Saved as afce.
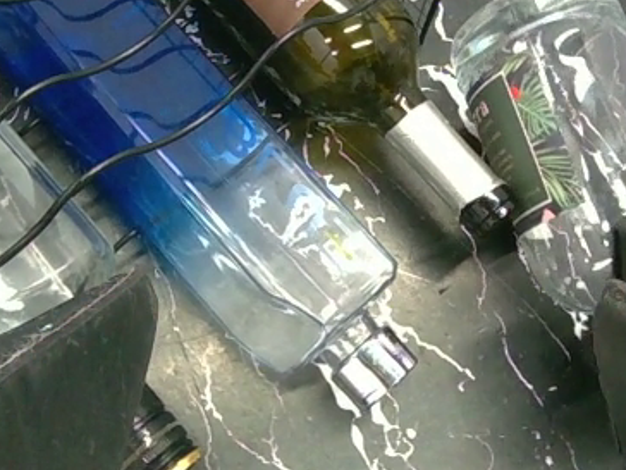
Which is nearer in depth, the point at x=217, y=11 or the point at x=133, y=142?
The point at x=133, y=142

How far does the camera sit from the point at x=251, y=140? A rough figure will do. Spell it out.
Thirty-four centimetres

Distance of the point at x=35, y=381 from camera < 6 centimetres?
No

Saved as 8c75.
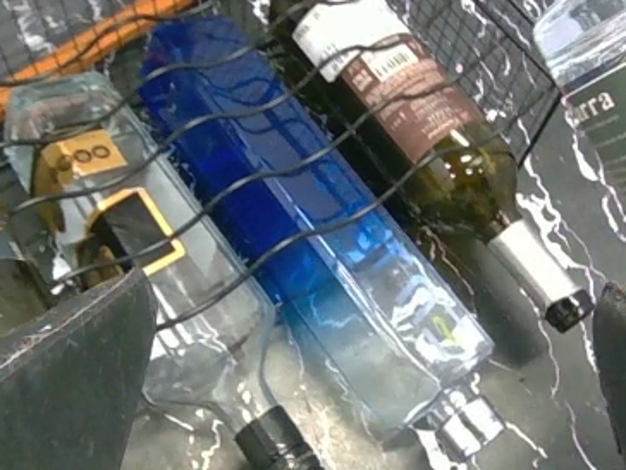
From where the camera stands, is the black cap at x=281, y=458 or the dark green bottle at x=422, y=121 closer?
The black cap

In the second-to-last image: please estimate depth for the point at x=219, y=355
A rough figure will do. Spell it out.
Thirty-eight centimetres

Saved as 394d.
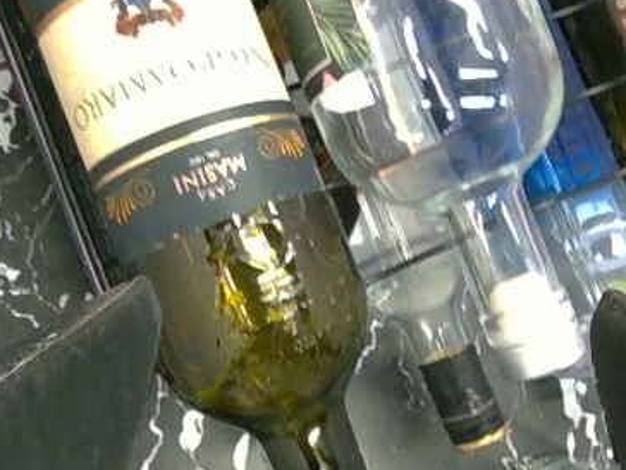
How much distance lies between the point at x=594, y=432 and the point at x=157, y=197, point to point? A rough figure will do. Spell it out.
Thirty-three centimetres

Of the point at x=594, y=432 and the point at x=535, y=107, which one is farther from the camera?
The point at x=594, y=432

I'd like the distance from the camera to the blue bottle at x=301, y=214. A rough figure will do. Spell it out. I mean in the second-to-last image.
Forty-one centimetres

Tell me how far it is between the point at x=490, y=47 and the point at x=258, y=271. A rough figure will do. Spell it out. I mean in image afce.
Fifteen centimetres

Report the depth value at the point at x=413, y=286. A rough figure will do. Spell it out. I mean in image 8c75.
Forty-one centimetres

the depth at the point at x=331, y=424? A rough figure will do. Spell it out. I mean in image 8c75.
Forty-five centimetres

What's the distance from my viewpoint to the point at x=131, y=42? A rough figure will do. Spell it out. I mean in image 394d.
Twenty-three centimetres

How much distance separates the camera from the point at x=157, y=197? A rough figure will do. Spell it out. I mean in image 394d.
Twenty-three centimetres

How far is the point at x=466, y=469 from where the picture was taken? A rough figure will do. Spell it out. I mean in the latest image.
Forty-two centimetres

